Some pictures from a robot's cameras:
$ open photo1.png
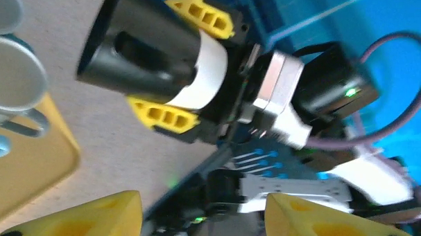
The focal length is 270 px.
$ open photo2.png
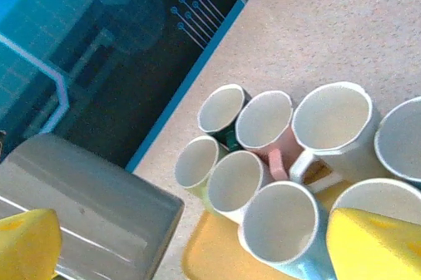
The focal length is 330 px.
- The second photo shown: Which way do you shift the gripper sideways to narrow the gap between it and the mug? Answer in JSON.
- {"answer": "right"}
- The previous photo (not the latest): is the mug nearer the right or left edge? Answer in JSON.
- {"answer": "left"}
